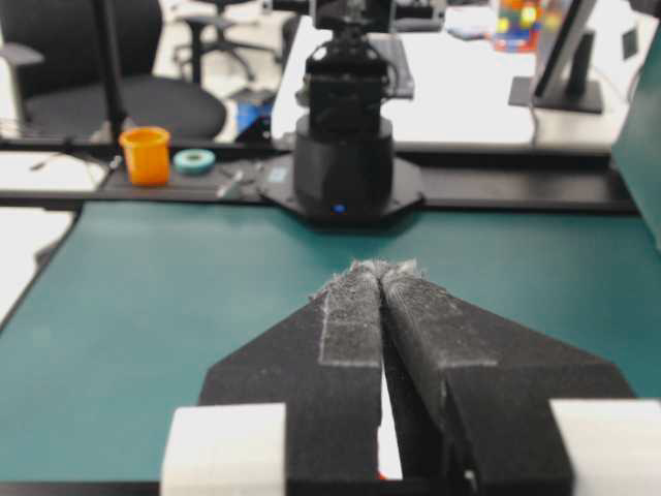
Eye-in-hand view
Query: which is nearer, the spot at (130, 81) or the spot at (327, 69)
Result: the spot at (327, 69)
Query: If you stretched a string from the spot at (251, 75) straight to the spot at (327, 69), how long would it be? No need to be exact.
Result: 2.89 metres
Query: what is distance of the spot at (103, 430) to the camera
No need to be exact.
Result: 0.51 metres
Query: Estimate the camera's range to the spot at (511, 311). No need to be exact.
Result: 0.66 metres
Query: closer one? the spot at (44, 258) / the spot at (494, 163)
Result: the spot at (44, 258)
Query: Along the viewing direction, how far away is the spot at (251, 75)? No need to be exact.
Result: 3.48 metres
